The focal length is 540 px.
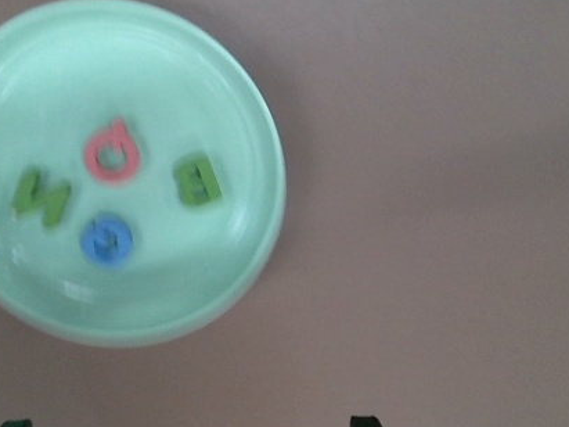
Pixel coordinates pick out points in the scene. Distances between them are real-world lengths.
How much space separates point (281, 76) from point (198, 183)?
79mm

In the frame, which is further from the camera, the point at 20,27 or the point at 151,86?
the point at 151,86

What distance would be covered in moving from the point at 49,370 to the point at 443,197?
28.7 centimetres

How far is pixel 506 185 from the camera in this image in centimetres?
35.2

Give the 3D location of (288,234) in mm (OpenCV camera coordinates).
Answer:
(2, 14, 344)

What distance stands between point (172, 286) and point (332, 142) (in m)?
0.134

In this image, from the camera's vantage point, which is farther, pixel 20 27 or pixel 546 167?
pixel 546 167

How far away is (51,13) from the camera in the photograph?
0.266 meters

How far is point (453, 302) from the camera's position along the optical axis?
372 mm

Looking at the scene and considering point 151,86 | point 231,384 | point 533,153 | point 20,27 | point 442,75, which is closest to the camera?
point 20,27

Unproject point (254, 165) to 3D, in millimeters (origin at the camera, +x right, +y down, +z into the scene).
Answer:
(-19, -28, 319)

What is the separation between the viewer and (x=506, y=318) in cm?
38.0

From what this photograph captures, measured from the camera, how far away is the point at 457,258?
363 millimetres

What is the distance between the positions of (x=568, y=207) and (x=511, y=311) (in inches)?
3.05

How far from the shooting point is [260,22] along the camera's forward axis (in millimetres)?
305

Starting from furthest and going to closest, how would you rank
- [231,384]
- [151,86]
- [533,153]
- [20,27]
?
[231,384], [533,153], [151,86], [20,27]

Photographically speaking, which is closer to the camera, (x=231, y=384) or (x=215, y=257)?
(x=215, y=257)

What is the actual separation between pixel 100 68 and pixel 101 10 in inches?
1.35

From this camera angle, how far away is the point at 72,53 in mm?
290

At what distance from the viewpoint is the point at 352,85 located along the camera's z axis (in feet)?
1.056

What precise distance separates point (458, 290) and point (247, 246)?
0.490ft

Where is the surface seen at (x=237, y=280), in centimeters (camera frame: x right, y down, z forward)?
(-2.9, 4.1, 32.3)

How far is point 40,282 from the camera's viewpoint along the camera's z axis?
0.321 m
